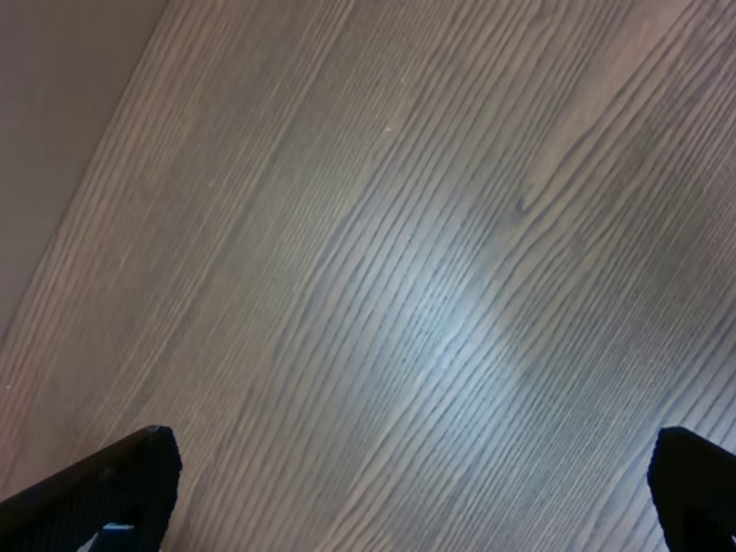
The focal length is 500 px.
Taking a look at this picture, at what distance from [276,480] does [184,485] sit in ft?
0.30

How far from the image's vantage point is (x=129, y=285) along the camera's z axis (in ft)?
1.58

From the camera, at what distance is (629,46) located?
1.158 feet

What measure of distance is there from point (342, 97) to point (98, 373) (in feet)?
1.13

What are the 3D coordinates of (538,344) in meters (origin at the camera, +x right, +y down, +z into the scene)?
(0.131, 0.052, 0.371)

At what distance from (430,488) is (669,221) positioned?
274 mm

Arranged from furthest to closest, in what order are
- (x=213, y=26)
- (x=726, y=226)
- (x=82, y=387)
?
(x=82, y=387) > (x=213, y=26) > (x=726, y=226)

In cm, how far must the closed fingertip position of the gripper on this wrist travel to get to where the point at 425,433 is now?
31.9

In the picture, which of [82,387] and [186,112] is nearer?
[186,112]

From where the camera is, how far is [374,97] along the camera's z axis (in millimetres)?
411

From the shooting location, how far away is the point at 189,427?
1.513 ft

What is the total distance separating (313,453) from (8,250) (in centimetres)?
33.4

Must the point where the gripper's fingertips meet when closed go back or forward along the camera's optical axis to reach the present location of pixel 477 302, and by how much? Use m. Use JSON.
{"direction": "forward", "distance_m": 0.291}

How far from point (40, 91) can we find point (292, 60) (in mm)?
203

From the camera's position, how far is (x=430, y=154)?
397 millimetres

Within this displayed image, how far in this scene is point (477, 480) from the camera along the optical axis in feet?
1.26

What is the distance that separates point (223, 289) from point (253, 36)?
22.5cm

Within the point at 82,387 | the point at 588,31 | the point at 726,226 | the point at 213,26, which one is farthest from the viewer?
the point at 82,387

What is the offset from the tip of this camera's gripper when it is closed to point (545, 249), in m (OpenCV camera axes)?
(0.128, -0.055, 0.276)

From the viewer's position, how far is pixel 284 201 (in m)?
0.43

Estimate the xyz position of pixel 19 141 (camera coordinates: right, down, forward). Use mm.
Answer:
(-286, -111, 429)

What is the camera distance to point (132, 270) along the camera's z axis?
1.573 ft

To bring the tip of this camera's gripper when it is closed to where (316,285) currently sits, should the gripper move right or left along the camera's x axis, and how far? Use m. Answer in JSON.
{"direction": "left", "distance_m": 0.050}

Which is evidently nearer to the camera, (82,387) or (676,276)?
(676,276)

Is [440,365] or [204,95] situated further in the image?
[204,95]

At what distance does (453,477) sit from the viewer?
39.0cm

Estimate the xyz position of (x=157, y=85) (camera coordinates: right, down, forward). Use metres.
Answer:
(-0.194, -0.177, 0.473)
